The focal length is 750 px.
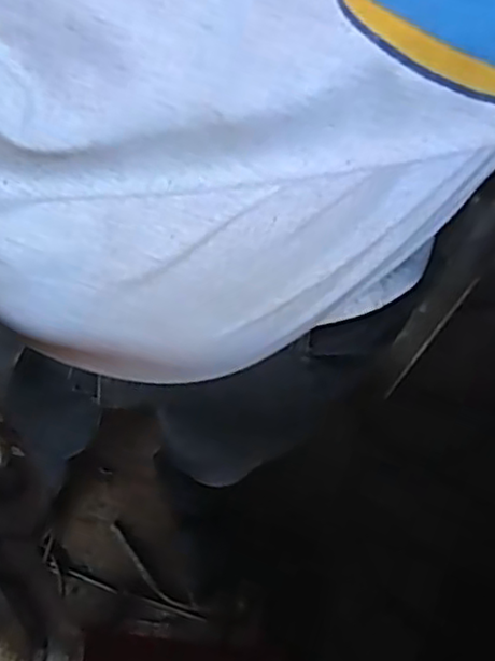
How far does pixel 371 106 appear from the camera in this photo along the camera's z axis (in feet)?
0.710

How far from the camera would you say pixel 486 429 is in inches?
51.74

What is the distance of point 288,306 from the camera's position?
1.012 feet

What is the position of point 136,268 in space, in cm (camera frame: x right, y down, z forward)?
(-4.1, -2.2, 27.1)

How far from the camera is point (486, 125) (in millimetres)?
210

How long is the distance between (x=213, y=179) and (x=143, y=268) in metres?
0.055

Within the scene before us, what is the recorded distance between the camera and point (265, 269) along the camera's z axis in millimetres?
282

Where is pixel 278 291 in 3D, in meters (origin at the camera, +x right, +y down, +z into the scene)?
(0.011, -0.014, 0.294)

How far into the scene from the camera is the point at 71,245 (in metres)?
0.270

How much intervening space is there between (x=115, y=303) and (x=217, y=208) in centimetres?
6.4

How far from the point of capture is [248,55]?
0.223m

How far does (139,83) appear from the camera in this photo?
0.780ft

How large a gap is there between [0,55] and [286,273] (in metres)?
0.122

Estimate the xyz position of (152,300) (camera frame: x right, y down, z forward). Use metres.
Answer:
(-0.037, -0.011, 0.289)

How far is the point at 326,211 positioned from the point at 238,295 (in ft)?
0.152

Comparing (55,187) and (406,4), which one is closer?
(406,4)

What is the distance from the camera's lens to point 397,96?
214 mm

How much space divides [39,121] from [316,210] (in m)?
0.096

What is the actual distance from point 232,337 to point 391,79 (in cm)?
13.0
